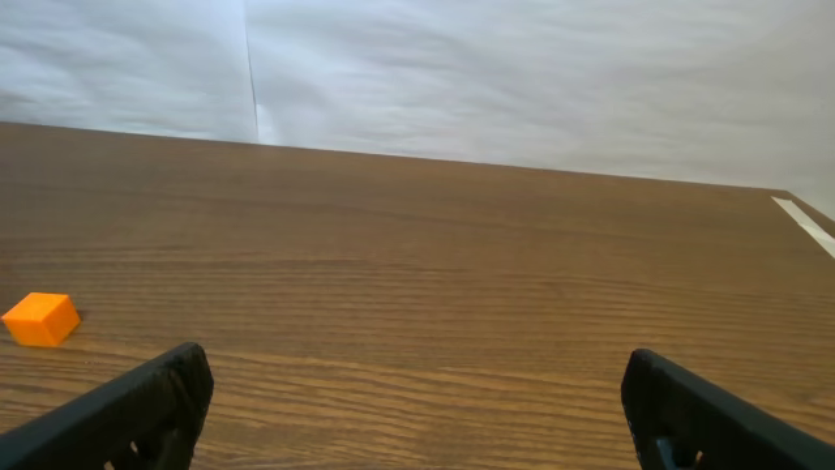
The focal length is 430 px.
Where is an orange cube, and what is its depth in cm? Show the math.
Location: (41, 320)
Opposite edges: (23, 297), (61, 342)
Apparent size = √((61 − 23)² + (342 − 297)²) = 59 px
Physical size ≈ 4.1 cm
Depth = focal length × physical size ÷ apparent size = 430 × 4.1 ÷ 59 = 29.9 cm
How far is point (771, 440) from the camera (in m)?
0.06
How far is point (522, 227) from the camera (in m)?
0.49
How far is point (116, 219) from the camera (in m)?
0.44
